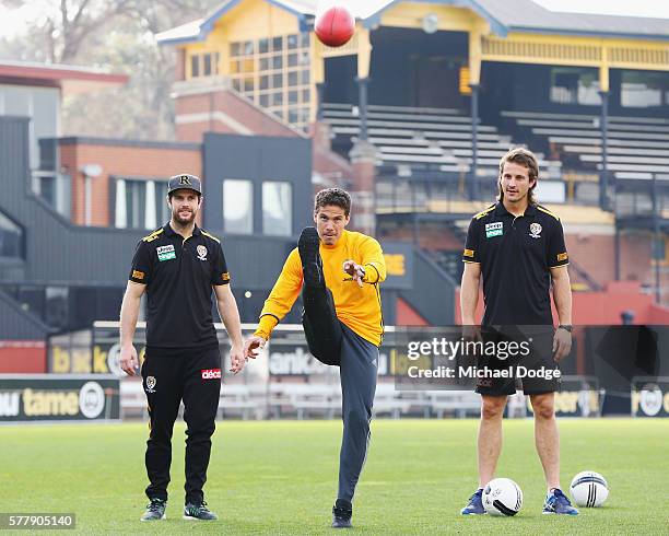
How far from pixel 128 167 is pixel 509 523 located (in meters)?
39.3

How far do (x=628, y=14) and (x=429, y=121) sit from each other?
7.66 metres

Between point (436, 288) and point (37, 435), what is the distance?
26929 mm

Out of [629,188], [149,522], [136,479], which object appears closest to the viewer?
[149,522]

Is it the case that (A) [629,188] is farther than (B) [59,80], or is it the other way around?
(A) [629,188]

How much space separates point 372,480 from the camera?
16031 mm

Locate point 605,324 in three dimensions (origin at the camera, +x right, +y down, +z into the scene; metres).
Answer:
(8.04, 1.67, 52.75)

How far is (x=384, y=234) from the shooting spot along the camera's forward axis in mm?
56031

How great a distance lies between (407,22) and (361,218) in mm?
7933

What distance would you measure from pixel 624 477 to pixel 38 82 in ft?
122

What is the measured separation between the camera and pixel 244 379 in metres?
37.2

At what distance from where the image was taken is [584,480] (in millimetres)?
12203

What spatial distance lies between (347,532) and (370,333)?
1.23 metres

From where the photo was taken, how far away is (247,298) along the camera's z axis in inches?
1911

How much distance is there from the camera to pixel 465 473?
1717 cm

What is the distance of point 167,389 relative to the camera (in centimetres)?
1129

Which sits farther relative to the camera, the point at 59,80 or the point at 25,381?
the point at 59,80

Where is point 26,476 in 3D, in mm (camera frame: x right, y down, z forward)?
(-2943, 1992, 16984)

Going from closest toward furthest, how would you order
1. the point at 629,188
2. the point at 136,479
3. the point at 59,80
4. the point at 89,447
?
the point at 136,479
the point at 89,447
the point at 59,80
the point at 629,188

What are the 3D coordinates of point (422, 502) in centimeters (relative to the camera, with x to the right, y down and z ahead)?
(64, 171, 1298)

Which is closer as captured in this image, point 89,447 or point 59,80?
point 89,447

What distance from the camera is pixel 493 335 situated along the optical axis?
37.0 ft

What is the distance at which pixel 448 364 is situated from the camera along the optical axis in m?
16.7
